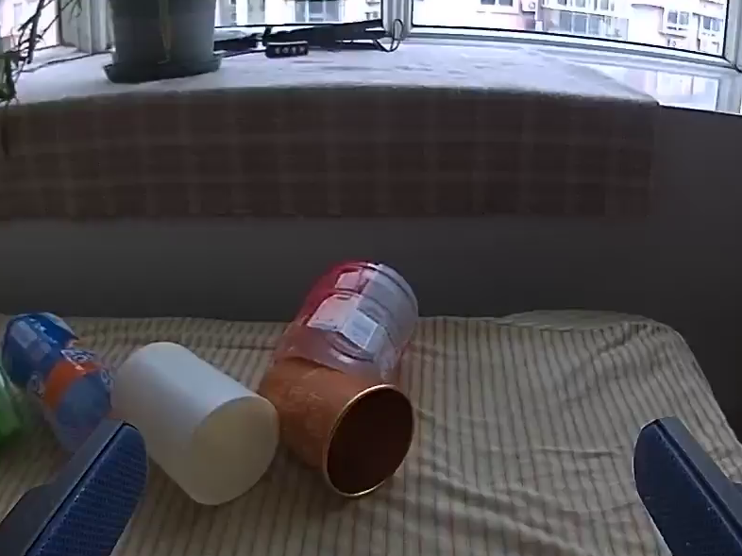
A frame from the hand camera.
(1) Rejecting the object shown lower in the frame, which of the white cup at (206, 429) or the potted plant would be chosen?
Solution: The potted plant
(2) After a horizontal mirror of the image, is the copper cup at (343, 408) found to the right or left of the potted plant?
Solution: Left
(3) Which of the image's two halves, left or right, should you print if you want the potted plant in the print?
Solution: Left
(4) After a horizontal flip of the image, would the copper cup at (343, 408) sit on the right side of the white cup at (206, 429)?
Solution: No
(5) In a depth map from this camera where larger values mean farther, would the white cup at (206, 429) have a larger value than the potted plant?
Solution: No
